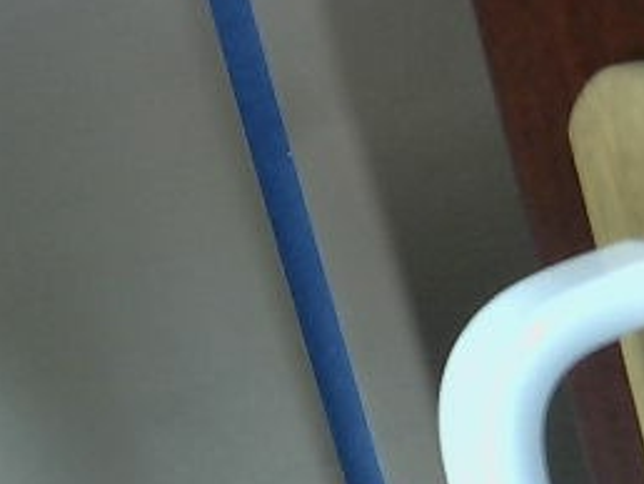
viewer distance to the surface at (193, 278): 282 millimetres.
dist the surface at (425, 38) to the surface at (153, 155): 75 millimetres.
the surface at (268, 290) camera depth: 289 millimetres.
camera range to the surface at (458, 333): 306 millimetres.
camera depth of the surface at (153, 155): 278 millimetres.
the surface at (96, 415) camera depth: 276 millimetres.
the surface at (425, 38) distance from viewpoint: 299 millimetres.
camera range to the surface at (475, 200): 306 millimetres.
